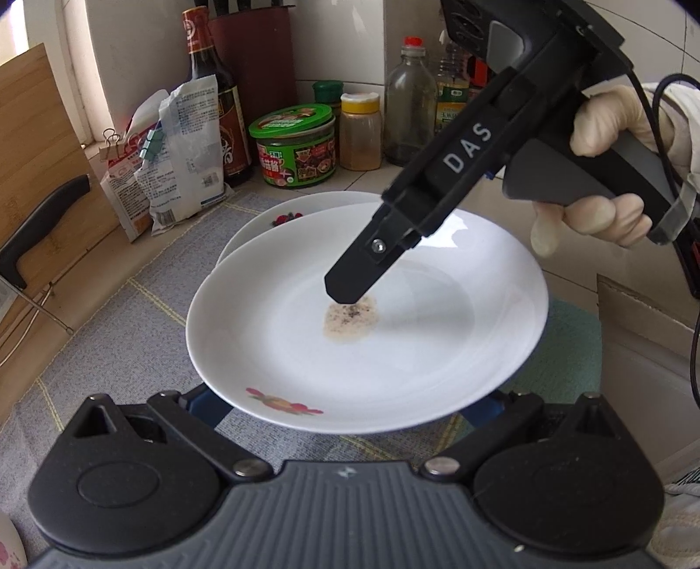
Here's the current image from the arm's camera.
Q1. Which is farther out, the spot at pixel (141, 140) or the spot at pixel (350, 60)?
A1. the spot at pixel (350, 60)

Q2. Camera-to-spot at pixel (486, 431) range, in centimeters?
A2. 7.2 cm

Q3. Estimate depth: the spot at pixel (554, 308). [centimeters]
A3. 23.9 cm

